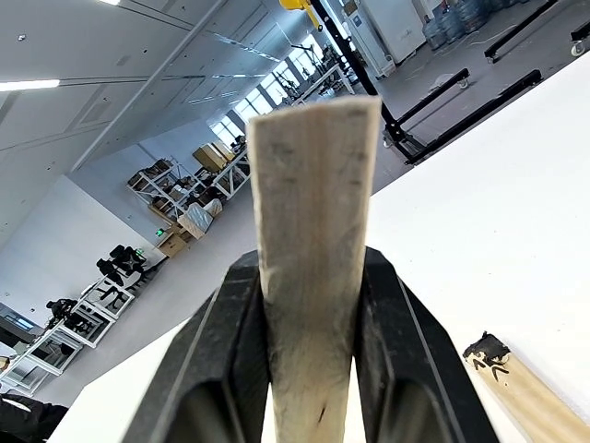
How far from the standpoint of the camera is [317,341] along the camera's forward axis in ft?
0.232

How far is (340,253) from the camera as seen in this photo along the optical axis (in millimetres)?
61

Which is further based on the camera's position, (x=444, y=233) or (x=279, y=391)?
(x=444, y=233)

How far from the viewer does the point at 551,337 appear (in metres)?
0.158

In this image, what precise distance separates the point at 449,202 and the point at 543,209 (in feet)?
0.275

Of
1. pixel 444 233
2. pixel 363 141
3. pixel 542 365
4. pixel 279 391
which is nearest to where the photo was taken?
pixel 363 141

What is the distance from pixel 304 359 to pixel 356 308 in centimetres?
2.0

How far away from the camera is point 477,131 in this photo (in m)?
0.343

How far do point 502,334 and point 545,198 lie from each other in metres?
0.125

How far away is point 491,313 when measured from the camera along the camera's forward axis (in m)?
0.190

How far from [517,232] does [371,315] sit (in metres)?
0.222

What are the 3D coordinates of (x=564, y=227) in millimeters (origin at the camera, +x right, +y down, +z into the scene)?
(186, -6, 198)

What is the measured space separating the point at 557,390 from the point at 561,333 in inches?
1.31

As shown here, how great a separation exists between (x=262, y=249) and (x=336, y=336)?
0.029 meters

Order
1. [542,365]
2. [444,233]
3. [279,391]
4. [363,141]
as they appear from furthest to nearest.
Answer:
[444,233]
[542,365]
[279,391]
[363,141]

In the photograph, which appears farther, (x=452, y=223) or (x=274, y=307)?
(x=452, y=223)

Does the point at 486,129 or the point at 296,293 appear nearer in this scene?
the point at 296,293

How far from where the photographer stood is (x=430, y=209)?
305 millimetres

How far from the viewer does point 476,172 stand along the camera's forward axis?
29.7cm

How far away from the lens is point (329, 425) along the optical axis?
0.086m

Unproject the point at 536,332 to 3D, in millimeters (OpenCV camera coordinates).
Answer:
(137, 58, 165)

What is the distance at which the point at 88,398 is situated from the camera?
23.11 inches

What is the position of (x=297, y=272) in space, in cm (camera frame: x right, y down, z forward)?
(-0.1, 0.8, 6.2)
